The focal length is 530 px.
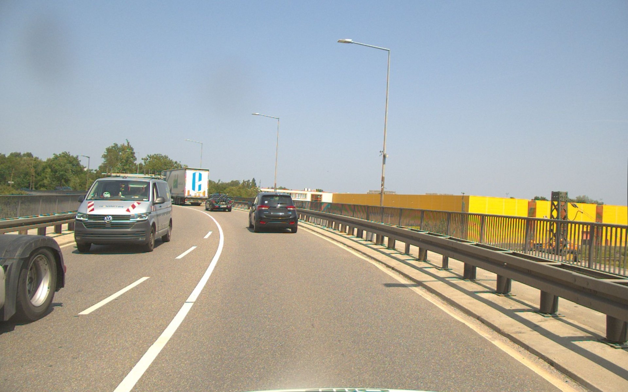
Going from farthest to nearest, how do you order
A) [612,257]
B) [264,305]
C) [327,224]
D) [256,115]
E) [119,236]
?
[256,115] > [327,224] > [119,236] > [612,257] > [264,305]

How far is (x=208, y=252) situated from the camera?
13.9 metres

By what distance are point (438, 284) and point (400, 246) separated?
249 inches

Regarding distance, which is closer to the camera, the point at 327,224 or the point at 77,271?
the point at 77,271

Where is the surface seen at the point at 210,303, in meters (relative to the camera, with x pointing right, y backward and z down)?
(-1.46, -7.10, 1.42)

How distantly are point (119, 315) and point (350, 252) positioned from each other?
27.3 ft

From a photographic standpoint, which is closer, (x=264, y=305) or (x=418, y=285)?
(x=264, y=305)

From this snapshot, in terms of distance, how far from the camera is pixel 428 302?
7.36 meters

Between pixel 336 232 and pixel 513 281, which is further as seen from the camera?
pixel 336 232

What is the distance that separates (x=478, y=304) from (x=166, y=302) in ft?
13.7

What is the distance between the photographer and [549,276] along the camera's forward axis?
238 inches

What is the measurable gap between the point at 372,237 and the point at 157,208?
670 cm

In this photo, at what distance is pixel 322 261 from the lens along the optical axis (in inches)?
471

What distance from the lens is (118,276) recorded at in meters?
9.32

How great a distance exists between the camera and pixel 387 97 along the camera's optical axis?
2614 cm

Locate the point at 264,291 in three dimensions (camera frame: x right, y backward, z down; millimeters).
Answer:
(-851, -8176, 1455)

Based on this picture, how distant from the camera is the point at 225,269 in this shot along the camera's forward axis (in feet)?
34.2

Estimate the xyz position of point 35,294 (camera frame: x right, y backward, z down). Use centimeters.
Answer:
(-334, -622, 115)

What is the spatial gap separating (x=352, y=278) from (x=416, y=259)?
8.94 ft

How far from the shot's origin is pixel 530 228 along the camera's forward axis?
12.6 meters

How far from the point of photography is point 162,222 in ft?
49.9

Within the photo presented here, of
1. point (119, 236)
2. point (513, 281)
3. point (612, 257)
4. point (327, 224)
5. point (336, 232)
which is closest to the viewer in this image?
point (513, 281)

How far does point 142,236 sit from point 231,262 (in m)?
3.54
